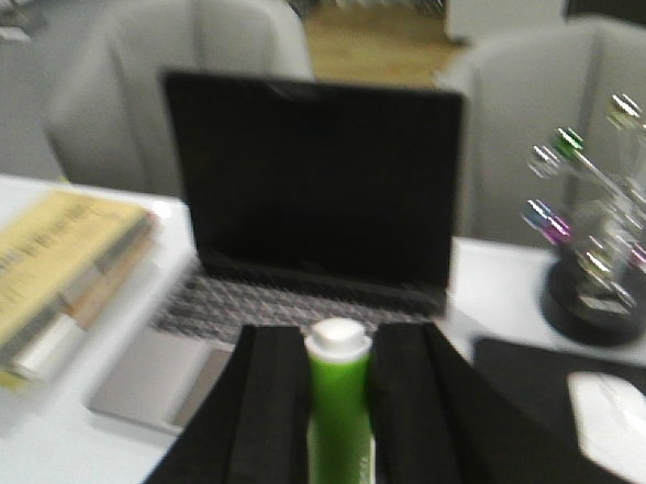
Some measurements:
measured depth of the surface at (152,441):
46.8 centimetres.
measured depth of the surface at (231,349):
52.3 centimetres.
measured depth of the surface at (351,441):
11.1 centimetres.
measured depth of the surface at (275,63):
85.9 centimetres.
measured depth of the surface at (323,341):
10.6 centimetres.
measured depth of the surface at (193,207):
60.4 centimetres.
